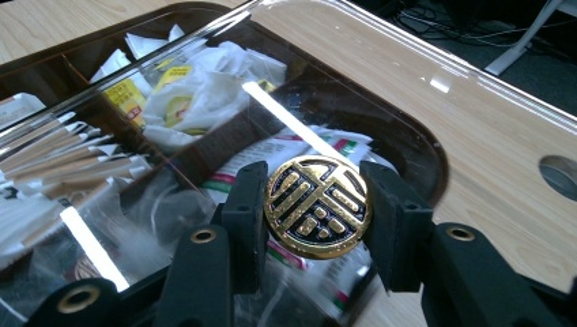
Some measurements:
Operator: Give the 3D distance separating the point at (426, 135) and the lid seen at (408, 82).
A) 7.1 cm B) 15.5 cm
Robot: B
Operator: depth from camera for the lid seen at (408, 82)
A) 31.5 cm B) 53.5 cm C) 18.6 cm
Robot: A
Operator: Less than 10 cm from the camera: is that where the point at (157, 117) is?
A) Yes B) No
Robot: B
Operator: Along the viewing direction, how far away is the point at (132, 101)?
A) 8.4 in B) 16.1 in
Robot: A
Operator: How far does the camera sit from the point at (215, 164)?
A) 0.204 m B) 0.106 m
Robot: A
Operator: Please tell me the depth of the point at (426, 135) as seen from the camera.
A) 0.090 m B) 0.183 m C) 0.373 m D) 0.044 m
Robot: B
